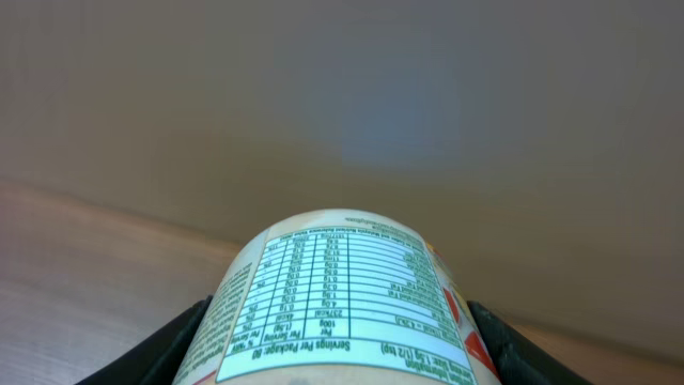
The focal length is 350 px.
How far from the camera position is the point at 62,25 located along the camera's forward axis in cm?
23.4

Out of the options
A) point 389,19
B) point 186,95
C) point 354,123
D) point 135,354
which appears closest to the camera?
point 135,354

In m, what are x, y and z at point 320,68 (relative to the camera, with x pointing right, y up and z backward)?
(-0.011, 0.072, -0.202)

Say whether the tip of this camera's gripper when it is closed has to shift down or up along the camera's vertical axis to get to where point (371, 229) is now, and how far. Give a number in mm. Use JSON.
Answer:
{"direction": "up", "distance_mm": 26}

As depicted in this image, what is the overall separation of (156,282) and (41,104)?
18.3 centimetres

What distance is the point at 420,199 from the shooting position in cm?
24.4

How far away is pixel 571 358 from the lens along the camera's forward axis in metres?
0.275

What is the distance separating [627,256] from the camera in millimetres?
225

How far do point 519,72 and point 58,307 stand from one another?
0.379 m

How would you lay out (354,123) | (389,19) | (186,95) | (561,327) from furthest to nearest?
(561,327)
(186,95)
(354,123)
(389,19)

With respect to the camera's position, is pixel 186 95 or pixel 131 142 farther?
pixel 131 142

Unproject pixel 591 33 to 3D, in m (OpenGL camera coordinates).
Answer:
(0.113, 0.071, -0.154)

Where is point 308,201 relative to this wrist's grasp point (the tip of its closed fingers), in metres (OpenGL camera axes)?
(-0.024, 0.027, -0.184)

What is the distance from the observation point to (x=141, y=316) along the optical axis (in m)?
0.284

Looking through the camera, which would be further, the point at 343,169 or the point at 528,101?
the point at 343,169

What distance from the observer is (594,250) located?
9.05 inches

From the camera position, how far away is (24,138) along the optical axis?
1.102 ft

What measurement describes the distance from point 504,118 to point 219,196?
9.13 inches

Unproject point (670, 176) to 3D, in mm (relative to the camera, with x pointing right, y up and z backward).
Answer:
(178, 8, -184)

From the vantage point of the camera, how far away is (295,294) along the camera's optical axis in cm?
6.2

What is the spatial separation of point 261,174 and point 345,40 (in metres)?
0.128

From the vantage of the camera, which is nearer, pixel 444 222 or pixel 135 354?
pixel 135 354

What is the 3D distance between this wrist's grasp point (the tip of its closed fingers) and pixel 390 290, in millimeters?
37

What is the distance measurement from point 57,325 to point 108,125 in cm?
16.6

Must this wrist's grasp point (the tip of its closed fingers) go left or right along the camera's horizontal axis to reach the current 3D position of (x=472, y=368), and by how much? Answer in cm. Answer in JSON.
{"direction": "right", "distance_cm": 2.3}

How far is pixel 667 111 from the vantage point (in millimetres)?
165

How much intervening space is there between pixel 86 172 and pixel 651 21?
0.434 meters
